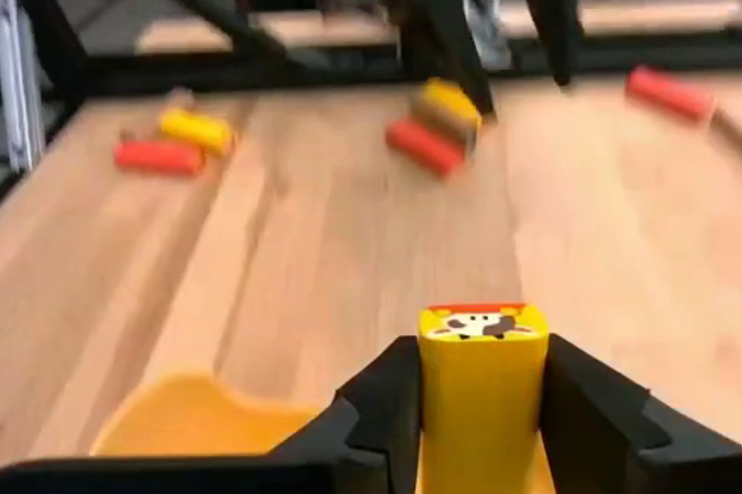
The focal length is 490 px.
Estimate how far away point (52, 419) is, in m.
0.27
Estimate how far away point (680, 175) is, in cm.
38.7
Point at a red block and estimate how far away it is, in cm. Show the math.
Location: (650, 86)
Edge pixels: (629, 76), (712, 112)
Span in the image = √((712 - 629)² + (112 - 76)²) = 90 px
Real span ≈ 8.2 cm
Depth = focal length × real span / span in the image = 490 × 8.2 / 90 = 44.6 cm
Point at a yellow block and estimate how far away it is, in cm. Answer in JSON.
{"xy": [188, 126], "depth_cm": 43.4}
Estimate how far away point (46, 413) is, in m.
0.28
